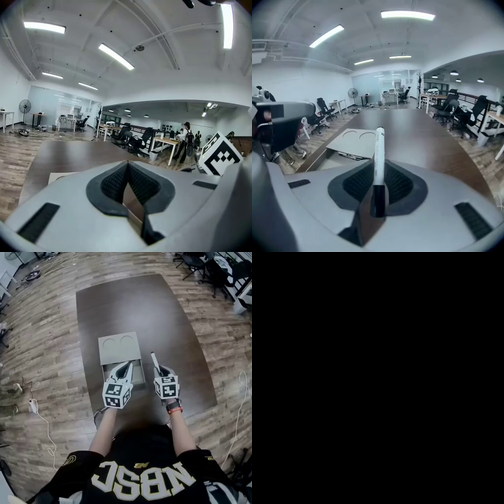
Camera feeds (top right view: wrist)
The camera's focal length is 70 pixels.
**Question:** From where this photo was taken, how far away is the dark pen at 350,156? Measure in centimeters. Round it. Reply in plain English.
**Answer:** From the viewpoint of this photo, the dark pen at 350,156 is 29 cm away.

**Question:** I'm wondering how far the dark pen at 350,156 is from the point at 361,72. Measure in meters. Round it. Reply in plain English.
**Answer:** The distance of the point at 361,72 from the dark pen at 350,156 is about 6.05 m.

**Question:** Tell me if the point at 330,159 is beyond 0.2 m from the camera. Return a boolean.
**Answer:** true

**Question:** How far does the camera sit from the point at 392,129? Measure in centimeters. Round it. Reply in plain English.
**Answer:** The distance from the camera to the point at 392,129 is 50 cm.

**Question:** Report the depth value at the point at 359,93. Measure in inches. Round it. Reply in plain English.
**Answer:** The point at 359,93 sits 212 in from the camera.

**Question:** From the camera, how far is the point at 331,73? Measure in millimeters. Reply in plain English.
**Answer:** The camera sees the point at 331,73 at a depth of 3291 mm.

